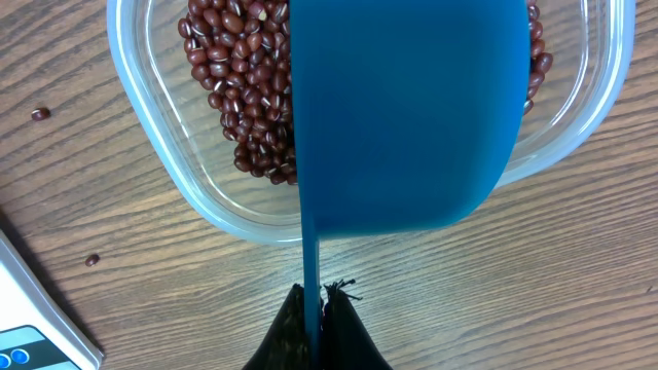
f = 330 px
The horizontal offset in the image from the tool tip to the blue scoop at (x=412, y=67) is 0.029 m right.
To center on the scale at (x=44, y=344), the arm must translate left.
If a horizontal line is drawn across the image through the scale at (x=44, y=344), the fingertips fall above it.
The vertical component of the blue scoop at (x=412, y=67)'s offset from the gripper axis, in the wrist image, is 0.060 m up.
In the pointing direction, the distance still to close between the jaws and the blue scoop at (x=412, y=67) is 0.045 m.
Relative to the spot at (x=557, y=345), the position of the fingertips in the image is higher.
